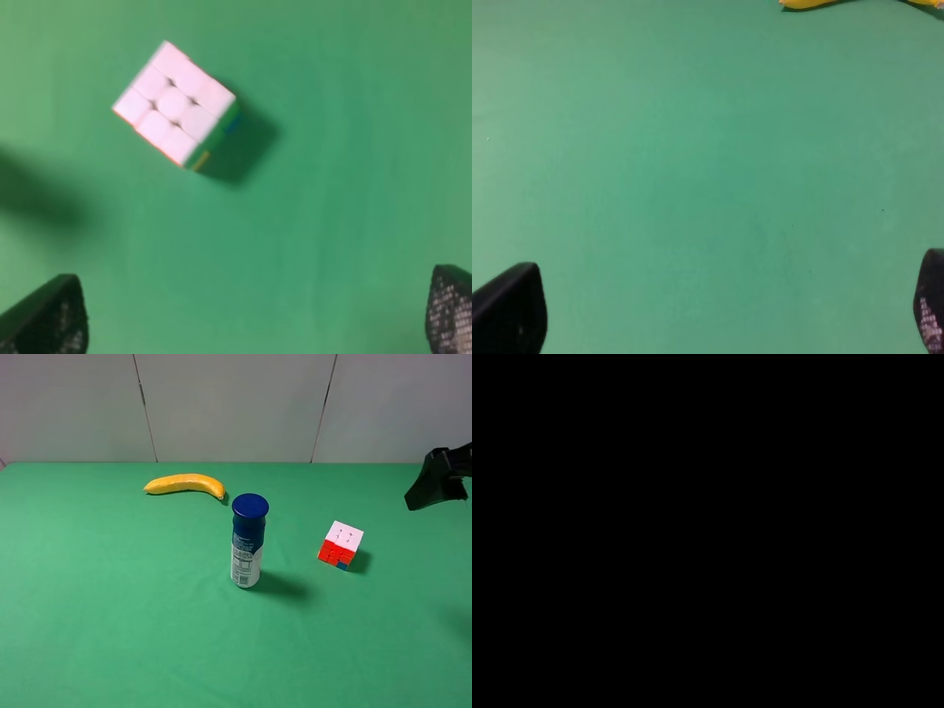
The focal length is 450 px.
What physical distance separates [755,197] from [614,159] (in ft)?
0.456

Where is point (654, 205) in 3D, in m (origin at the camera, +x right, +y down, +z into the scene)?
(-0.047, 0.028, 0.402)

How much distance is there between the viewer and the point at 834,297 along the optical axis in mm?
353

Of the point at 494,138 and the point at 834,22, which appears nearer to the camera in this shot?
the point at 494,138

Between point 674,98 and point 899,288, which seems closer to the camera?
point 899,288

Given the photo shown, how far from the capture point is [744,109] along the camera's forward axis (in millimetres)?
460

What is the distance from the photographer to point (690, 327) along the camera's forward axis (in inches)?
13.52

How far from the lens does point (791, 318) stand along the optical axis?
0.345m

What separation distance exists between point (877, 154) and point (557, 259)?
0.303 metres

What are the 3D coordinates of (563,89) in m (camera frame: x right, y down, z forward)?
(-0.152, -0.090, 0.480)

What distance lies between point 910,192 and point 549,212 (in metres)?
0.321

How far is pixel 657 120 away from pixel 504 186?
0.156m

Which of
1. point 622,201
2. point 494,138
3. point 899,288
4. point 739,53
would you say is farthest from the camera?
point 739,53

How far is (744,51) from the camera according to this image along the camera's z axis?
0.505m

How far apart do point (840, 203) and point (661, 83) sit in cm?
22.3

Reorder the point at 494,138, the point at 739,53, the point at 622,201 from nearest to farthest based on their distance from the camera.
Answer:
the point at 622,201 < the point at 494,138 < the point at 739,53

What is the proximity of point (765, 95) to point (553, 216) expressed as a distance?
0.240 m

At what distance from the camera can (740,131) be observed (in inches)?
17.48

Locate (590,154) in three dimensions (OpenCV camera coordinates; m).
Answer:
(-0.113, -0.020, 0.433)

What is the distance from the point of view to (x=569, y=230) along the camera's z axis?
1.278ft

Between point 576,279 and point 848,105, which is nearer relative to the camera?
point 576,279

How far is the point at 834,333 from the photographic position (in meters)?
0.339

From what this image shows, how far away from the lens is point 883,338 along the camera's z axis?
1.105 ft
